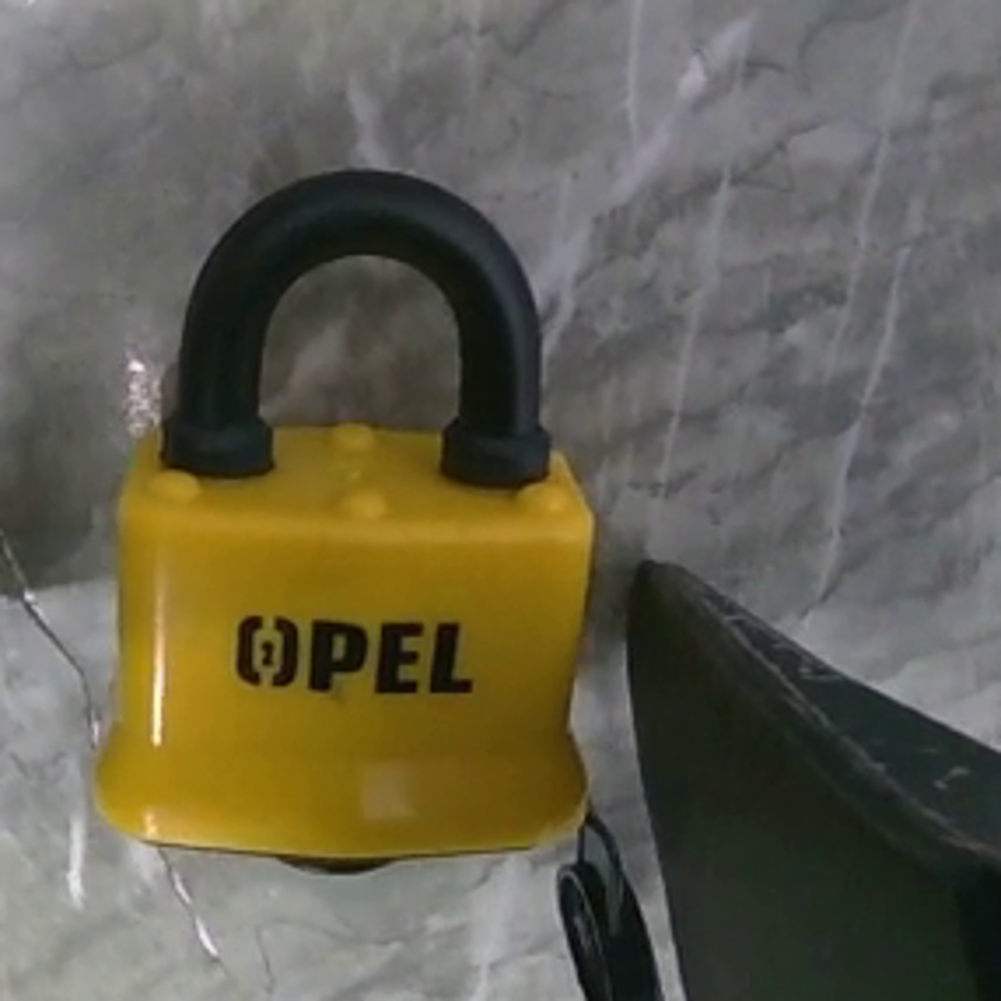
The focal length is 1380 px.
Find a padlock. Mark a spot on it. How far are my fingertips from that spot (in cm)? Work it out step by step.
Where the fingertips would meet: at (301, 585), depth ≈ 14.9 cm
Padlock: at (348, 596), depth ≈ 12.4 cm
Forward = object depth - fingertip depth = 12.4 - 14.9 = -2.5 cm
Right of the fingertips ≈ 0.5 cm
Down from the fingertips ≈ -0.2 cm
Straight-line distance = √(forward² + right² + down²) = √((-2.5)² + 0.5² + (-0.2)²) = 2.6 cm
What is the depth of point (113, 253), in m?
0.138
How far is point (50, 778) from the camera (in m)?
0.168
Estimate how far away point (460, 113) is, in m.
0.130
